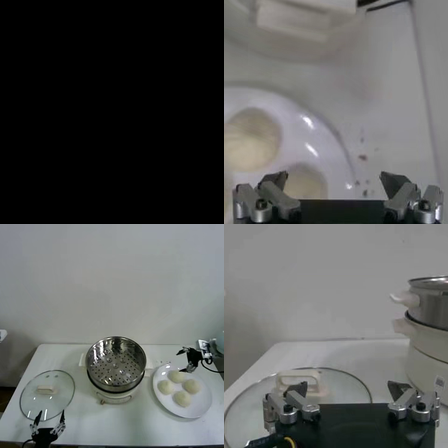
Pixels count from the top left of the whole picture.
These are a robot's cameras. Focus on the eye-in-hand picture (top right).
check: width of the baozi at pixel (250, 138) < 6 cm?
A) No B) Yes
A) No
